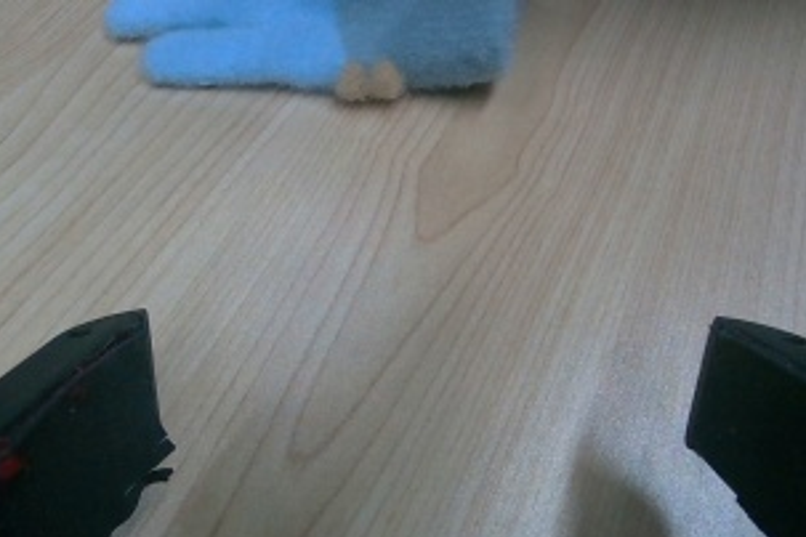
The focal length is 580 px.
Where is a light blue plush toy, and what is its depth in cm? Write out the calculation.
Pixel: (363, 49)
Endpoints: (147, 50), (512, 50)
Size in the image = 512 - 147 = 365 px
Real size: about 10.4 cm
Depth = focal length * real size / size in the image = 580 * 10.4 / 365 = 16.5 cm
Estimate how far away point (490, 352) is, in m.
0.12
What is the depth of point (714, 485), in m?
0.10
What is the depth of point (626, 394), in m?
0.11
